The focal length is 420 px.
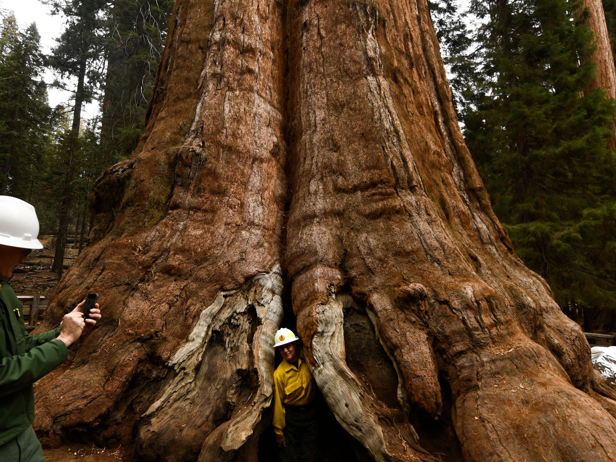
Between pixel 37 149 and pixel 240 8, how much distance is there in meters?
21.3

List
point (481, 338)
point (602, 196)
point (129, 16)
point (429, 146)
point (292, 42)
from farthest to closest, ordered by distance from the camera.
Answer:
point (129, 16), point (602, 196), point (292, 42), point (429, 146), point (481, 338)

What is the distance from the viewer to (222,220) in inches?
169

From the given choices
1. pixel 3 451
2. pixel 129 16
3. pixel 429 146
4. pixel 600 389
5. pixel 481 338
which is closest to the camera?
pixel 3 451

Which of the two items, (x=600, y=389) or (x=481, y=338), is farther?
(x=600, y=389)

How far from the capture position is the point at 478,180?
5187 mm

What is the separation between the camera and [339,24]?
5415 mm

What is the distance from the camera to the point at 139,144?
5314 millimetres

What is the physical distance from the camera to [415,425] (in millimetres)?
3166

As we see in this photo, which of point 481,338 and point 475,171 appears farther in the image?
point 475,171

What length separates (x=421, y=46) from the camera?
6.14m

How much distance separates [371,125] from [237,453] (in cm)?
343

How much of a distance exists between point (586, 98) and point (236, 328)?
974 centimetres

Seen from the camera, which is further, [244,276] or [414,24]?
[414,24]

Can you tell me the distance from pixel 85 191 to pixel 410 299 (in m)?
18.4

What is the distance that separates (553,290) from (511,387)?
7.45m

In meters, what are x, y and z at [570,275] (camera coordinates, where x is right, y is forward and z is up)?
(5.75, 9.20, -0.98)

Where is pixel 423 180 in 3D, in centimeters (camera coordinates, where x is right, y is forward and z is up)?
(121, 440, 52)

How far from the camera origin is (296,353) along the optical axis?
3688 mm

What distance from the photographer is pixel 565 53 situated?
10000 mm

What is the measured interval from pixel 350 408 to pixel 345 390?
0.13 metres

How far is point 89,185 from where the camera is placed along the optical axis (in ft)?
57.1

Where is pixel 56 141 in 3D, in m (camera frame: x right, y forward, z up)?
(-12.69, 21.13, 4.52)
